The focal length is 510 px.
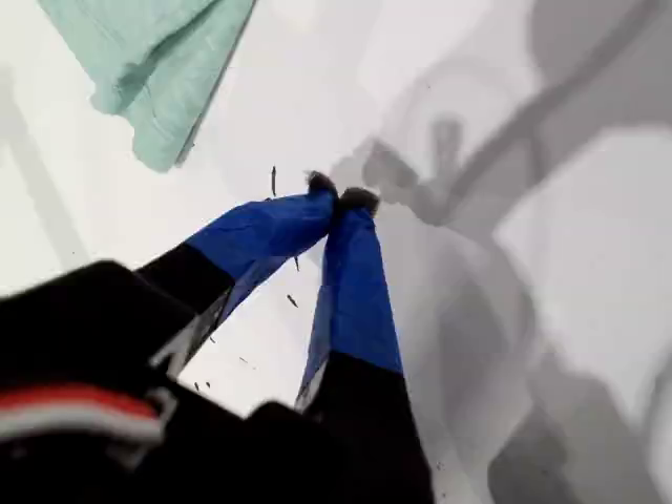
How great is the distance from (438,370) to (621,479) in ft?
0.206

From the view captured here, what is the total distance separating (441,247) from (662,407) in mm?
77

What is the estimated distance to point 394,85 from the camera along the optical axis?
6.53 inches

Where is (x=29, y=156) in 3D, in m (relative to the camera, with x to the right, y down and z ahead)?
(-0.188, -0.059, 0.323)

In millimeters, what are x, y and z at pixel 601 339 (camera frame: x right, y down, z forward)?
(78, 25, 151)

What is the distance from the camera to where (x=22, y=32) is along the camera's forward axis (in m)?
0.293

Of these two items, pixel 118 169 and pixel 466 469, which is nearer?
pixel 466 469

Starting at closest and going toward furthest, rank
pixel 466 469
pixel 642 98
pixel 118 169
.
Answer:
pixel 642 98
pixel 466 469
pixel 118 169

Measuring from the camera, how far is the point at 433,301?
0.591ft

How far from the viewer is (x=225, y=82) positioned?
208 millimetres

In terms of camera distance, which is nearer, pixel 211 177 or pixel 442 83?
pixel 442 83

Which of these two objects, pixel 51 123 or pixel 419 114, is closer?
pixel 419 114

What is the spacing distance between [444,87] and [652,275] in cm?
7.8

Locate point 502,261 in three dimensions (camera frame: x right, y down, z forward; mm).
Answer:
(53, 3, 162)

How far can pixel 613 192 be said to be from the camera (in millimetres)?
139

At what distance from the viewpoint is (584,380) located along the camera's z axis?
157mm

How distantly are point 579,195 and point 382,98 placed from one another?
6.8 cm

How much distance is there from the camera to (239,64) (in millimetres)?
201

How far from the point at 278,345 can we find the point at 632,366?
5.50 inches

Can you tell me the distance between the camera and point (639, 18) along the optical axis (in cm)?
12.5

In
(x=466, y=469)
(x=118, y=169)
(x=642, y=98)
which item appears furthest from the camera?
(x=118, y=169)

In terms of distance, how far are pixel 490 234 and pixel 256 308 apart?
11.7cm

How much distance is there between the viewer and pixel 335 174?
188 millimetres
